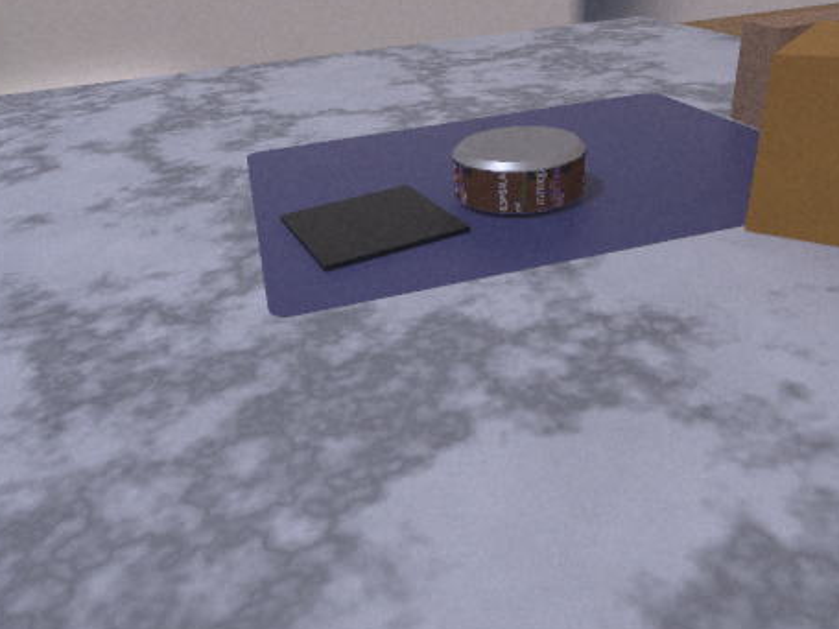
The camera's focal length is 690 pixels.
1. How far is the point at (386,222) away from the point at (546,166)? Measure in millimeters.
102
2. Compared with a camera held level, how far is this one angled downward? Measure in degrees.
30
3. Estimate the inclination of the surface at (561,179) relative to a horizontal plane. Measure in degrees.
90
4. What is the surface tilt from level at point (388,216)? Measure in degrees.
0
